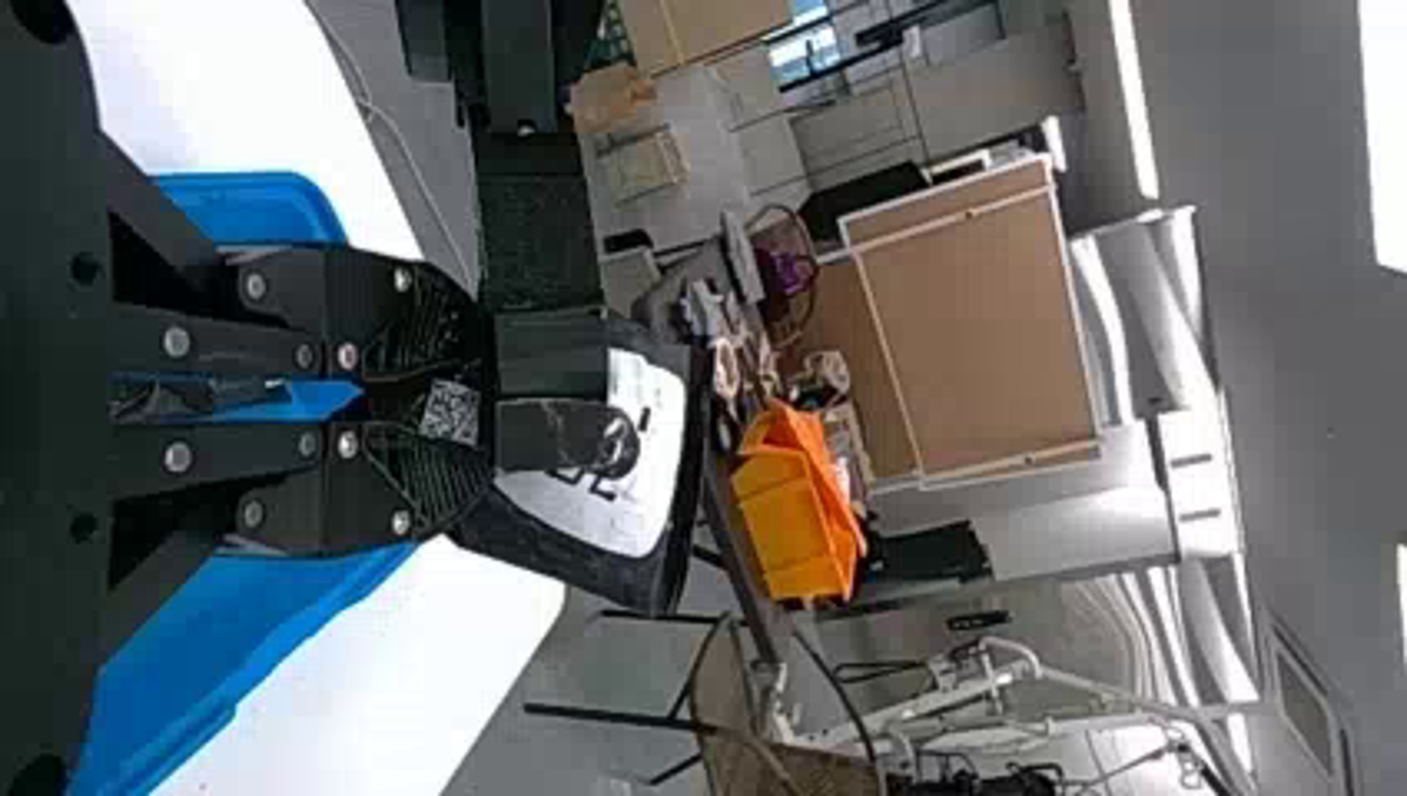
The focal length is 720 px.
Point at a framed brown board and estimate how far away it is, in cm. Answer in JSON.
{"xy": [954, 247], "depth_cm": 311.3}
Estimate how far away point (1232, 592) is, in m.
4.45
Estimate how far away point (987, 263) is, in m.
3.11
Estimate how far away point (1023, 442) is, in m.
3.29
